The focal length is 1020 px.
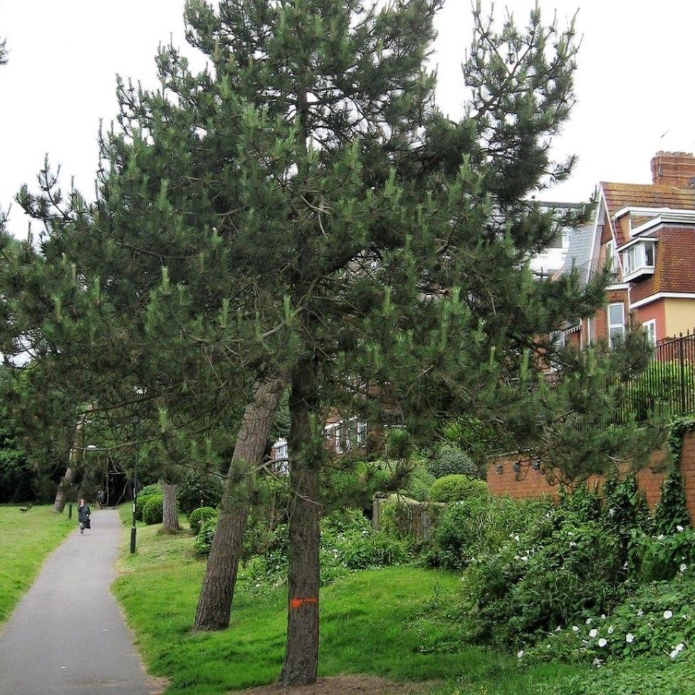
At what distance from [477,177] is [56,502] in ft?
170

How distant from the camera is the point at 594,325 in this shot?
35656 millimetres

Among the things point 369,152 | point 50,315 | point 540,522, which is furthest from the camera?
point 540,522

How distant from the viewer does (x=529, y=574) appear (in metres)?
14.0

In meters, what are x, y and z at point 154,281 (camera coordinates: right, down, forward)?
(-2.11, -0.72, 11.16)

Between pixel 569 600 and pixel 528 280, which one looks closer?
pixel 528 280

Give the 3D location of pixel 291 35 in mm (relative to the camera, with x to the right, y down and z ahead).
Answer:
(-627, -3493, 11477)

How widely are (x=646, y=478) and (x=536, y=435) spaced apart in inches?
180

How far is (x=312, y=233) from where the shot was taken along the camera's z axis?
37.3 feet

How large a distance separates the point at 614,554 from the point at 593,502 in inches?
72.3

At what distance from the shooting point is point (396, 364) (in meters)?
9.91

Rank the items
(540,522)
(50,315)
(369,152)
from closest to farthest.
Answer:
(50,315) → (369,152) → (540,522)

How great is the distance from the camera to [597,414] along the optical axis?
1066 centimetres

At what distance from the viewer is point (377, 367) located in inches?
383

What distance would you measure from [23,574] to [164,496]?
34.6ft

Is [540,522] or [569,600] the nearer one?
[569,600]

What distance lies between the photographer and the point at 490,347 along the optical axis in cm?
1072

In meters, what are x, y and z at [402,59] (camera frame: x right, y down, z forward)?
(0.65, -3.40, 12.09)

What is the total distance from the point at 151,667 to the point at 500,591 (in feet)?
17.4

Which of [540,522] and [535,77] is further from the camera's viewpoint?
[540,522]

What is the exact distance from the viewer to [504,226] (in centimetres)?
1214

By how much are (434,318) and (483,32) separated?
3.92 meters

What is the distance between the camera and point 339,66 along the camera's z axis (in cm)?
1166
